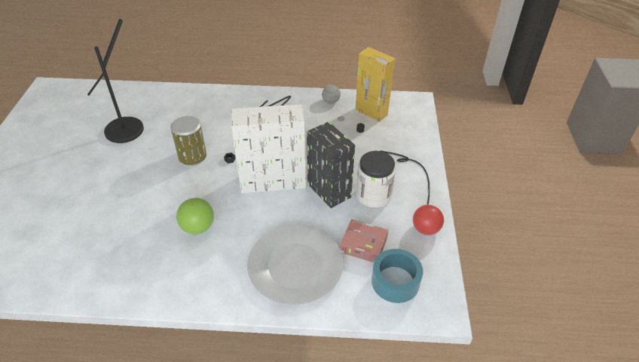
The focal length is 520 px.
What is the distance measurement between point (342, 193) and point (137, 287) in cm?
49.8

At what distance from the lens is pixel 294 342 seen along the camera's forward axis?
1670mm

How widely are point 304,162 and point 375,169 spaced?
6.77 inches

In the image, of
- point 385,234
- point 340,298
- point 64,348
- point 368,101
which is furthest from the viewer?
point 64,348

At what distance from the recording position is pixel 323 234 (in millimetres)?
1173

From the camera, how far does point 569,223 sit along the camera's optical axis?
79.73 inches

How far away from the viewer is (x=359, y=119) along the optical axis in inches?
58.36

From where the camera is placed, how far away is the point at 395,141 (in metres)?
1.417

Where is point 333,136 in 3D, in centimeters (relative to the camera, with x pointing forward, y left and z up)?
(116.7, -3.1, 10.0)

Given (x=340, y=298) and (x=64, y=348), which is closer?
(x=340, y=298)

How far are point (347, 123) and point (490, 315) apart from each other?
0.832 metres

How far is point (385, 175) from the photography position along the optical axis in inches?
46.18

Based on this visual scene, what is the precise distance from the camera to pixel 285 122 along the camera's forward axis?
1137 mm

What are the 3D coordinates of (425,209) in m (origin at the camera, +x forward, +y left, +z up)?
(1.162, -0.236, -0.063)

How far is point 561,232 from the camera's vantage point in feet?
6.540

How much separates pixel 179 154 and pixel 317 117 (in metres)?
0.403

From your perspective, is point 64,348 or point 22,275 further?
point 64,348

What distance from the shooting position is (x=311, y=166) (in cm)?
123.5

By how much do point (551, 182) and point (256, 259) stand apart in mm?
1535

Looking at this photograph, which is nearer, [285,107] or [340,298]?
[340,298]

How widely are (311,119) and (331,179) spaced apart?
35.2cm

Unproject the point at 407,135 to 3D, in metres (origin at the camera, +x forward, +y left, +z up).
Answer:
(1.435, -0.242, 0.126)

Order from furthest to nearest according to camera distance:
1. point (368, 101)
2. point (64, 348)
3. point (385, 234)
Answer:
1. point (64, 348)
2. point (368, 101)
3. point (385, 234)
